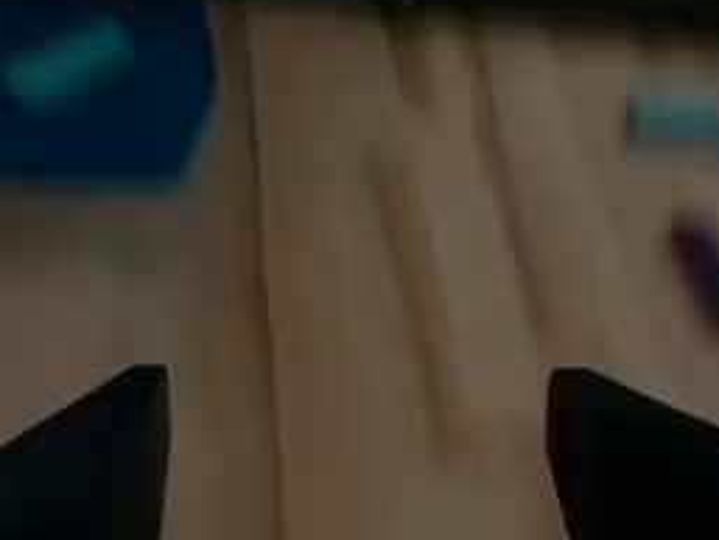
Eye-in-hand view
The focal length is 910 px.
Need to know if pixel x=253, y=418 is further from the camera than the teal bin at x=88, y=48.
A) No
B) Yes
A)
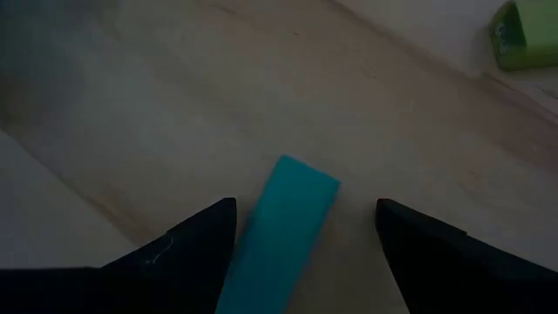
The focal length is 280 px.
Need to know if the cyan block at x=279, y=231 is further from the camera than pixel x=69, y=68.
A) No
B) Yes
A)
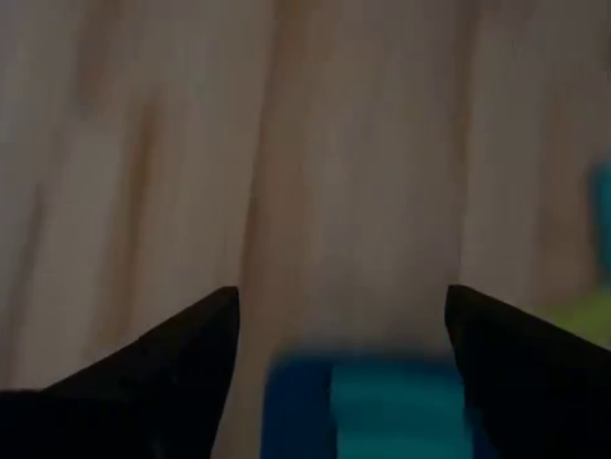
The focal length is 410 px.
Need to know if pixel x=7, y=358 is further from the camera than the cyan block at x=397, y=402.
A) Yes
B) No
A)
